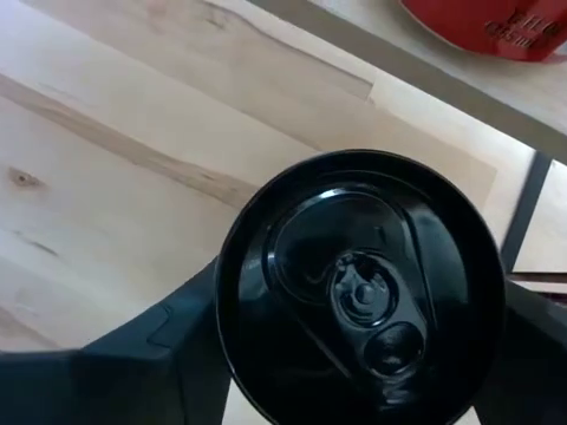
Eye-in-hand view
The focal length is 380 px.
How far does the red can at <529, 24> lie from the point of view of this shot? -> 66 mm
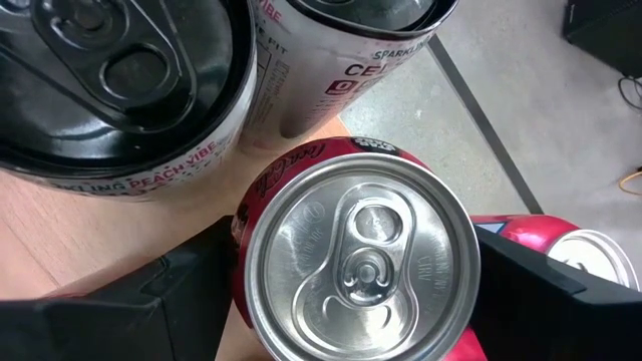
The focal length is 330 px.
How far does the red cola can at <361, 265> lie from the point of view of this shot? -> 74 mm
